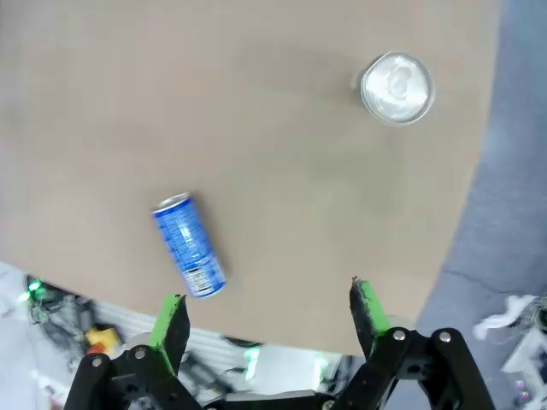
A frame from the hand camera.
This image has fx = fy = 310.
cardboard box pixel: No cardboard box in view
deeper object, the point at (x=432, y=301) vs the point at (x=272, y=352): The point at (x=432, y=301)
